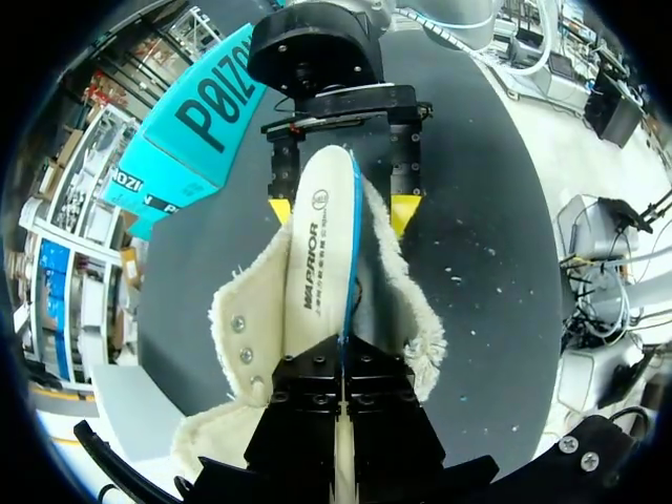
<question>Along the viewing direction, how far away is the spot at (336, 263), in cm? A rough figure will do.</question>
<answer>11 centimetres</answer>
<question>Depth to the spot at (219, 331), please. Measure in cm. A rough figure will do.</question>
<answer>8 centimetres</answer>
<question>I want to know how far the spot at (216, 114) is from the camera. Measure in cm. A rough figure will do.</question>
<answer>25 centimetres</answer>
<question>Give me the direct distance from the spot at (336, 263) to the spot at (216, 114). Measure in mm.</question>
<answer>326 millimetres</answer>
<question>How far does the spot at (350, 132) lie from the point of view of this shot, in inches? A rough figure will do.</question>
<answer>9 inches</answer>
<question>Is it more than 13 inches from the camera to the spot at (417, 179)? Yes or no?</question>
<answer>no</answer>
